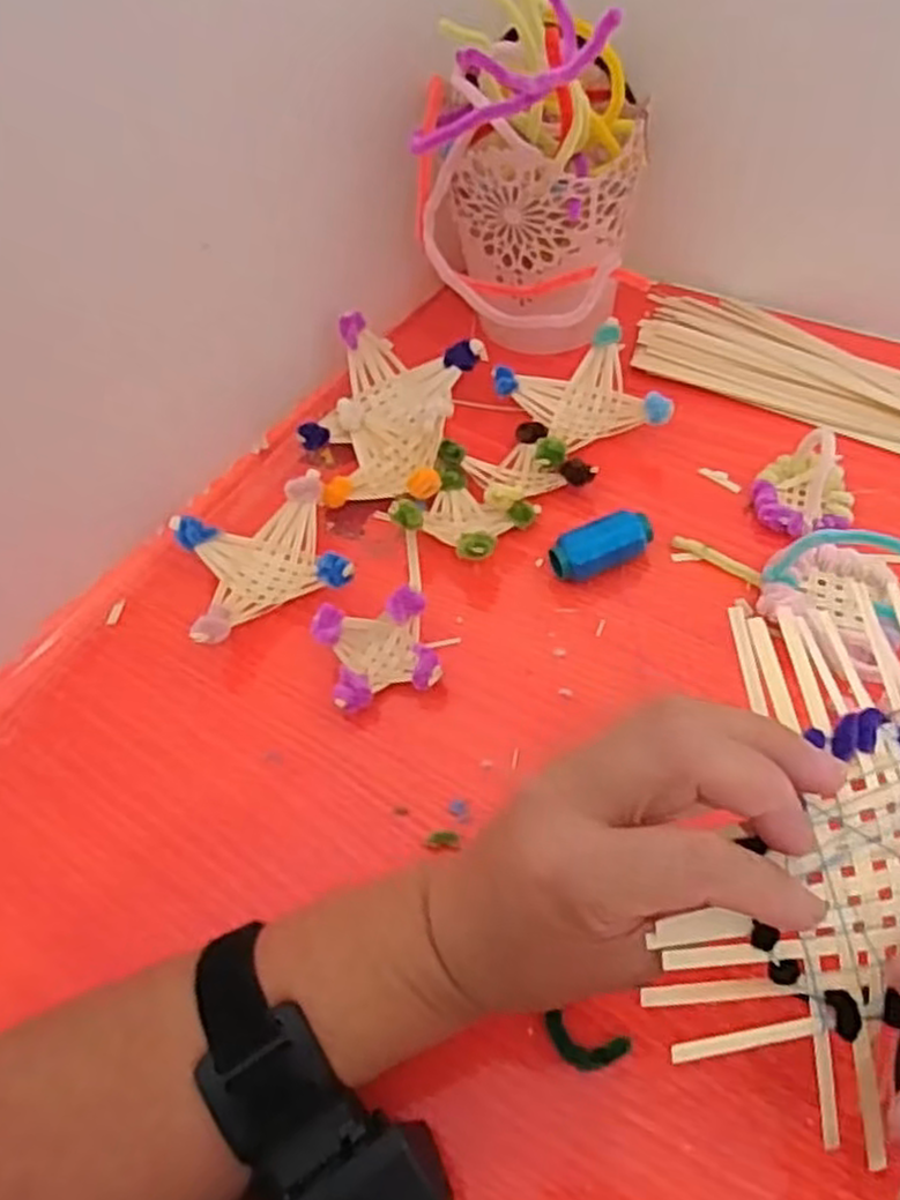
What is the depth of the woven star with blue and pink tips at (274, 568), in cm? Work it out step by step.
Endpoints: (190, 628), (354, 571)
Real size ≈ 9.4 cm
Size in pixels = √((354 − 190)² + (628 − 571)²) = 174 px
Focal length ≈ 840 px
Depth = focal length × real size ÷ size in pixels = 840 × 9.4 ÷ 174 = 45.4 cm
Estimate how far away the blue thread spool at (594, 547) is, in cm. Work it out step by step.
Endpoints: (550, 567), (652, 525)
Real size ≈ 5.8 cm
Size in pixels = √((652 − 550)² + (567 − 525)²) = 110 px
Depth = focal length × real size ÷ size in pixels = 840 × 5.8 ÷ 110 = 44.3 cm
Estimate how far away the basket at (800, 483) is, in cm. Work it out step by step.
Endpoints: (811, 430), (810, 533)
Real size ≈ 5.6 cm
Size in pixels = √((811 − 810)² + (533 − 430)²) = 103 px
Depth = focal length × real size ÷ size in pixels = 840 × 5.6 ÷ 103 = 45.7 cm
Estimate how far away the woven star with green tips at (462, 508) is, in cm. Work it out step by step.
Endpoints: (439, 453), (531, 524)
Real size ≈ 6.5 cm
Size in pixels = √((531 − 439)² + (524 − 453)²) = 116 px
Depth = focal length × real size ÷ size in pixels = 840 × 6.5 ÷ 116 = 47.1 cm
